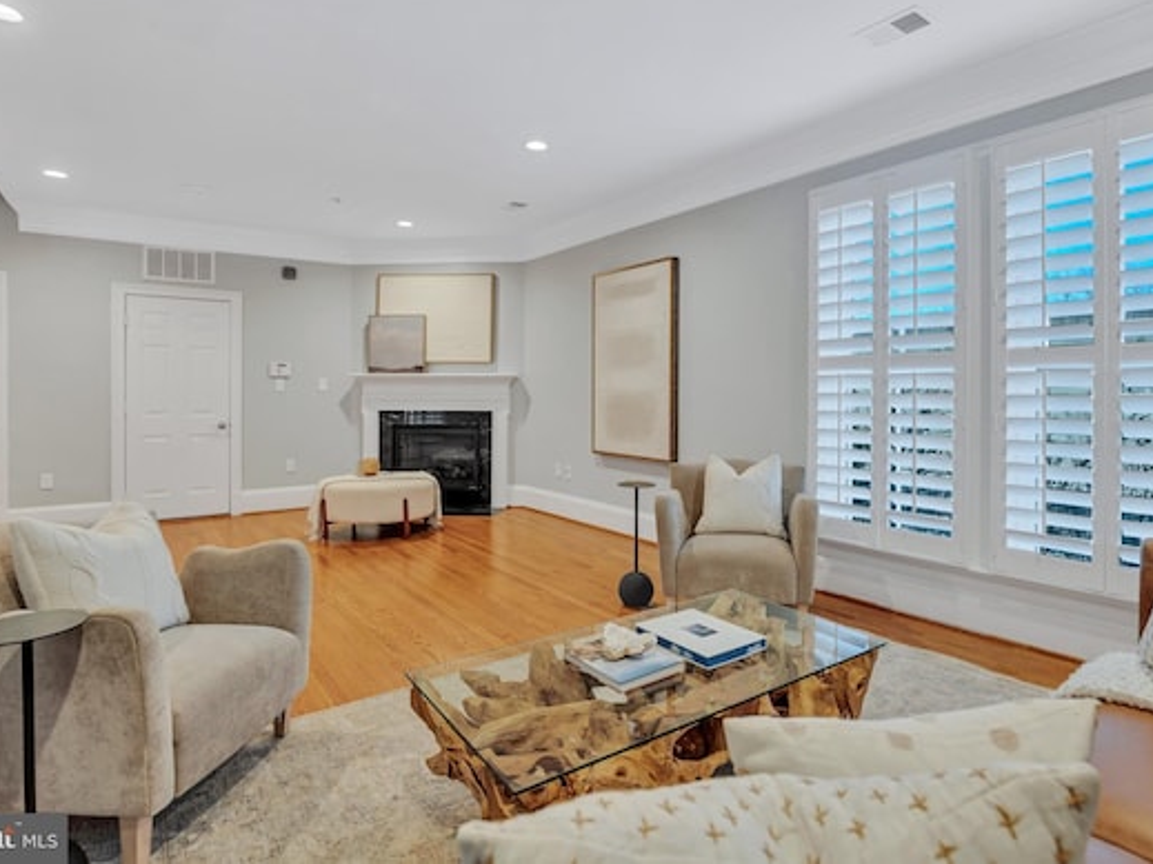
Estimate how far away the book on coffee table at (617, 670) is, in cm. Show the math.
Edges: (571, 664), (686, 662)
Actual size ≈ 31.7 cm
Apparent size = √((686 − 571)² + (664 − 662)²) = 115 px
Focal length ≈ 680 px
Depth = focal length × actual size ÷ apparent size = 680 × 31.7 ÷ 115 = 187.4 cm
